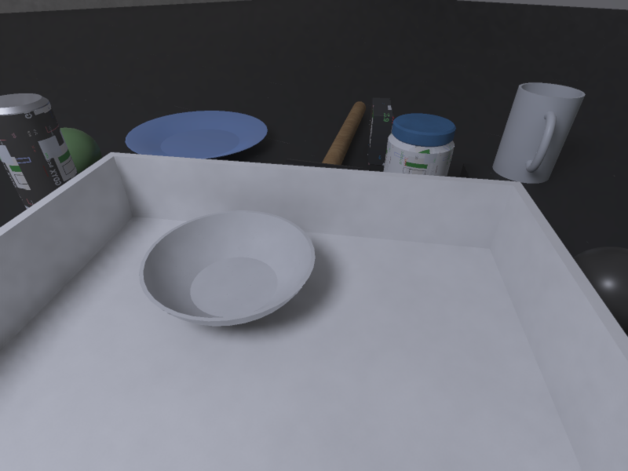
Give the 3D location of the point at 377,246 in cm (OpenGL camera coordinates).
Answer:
(6.4, -1.1, -37.1)

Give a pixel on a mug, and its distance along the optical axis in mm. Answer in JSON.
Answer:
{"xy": [531, 129], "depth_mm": 459}

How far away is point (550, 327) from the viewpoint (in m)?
0.249

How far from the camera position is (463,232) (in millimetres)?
364

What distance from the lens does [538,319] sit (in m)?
0.266

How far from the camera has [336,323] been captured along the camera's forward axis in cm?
28.9

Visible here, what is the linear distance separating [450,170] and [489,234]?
187 mm

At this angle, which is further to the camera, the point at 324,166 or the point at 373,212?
the point at 324,166

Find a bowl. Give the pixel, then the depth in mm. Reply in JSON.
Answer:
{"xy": [227, 267], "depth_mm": 335}

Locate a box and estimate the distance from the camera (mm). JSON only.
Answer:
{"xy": [379, 130], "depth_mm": 503}

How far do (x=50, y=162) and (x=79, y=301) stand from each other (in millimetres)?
133

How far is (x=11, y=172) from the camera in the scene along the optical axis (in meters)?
0.328

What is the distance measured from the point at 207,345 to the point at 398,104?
675 millimetres

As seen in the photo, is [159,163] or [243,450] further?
[159,163]

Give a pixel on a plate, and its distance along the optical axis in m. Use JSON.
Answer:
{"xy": [197, 134], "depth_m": 0.611}

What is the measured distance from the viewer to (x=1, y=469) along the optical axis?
0.661ft

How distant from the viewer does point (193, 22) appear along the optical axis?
6.325ft

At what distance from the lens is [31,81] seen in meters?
0.893

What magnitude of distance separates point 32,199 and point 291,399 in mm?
305

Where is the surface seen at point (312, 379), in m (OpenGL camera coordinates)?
(-0.001, -0.098, -0.249)
